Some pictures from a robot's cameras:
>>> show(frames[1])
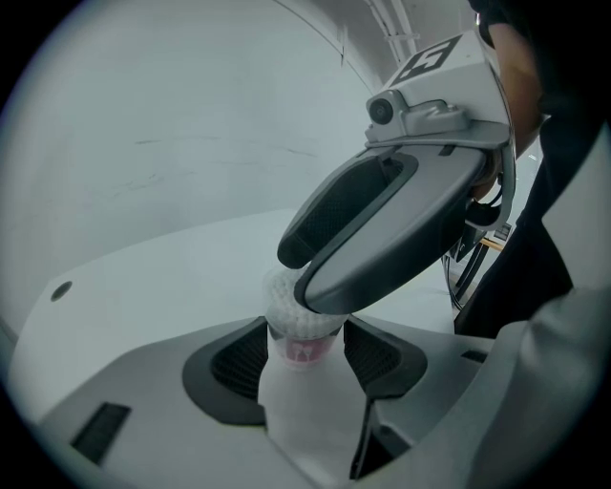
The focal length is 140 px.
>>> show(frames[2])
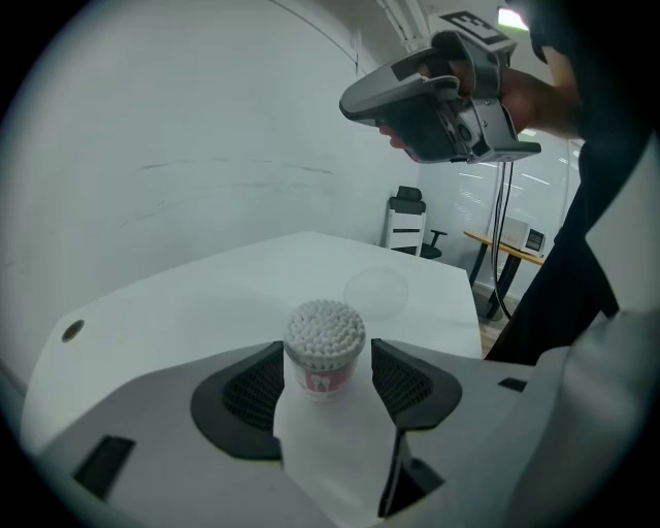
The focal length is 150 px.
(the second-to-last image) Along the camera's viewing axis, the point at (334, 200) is 11.1 cm out.
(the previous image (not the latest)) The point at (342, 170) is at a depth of 11.2 cm.
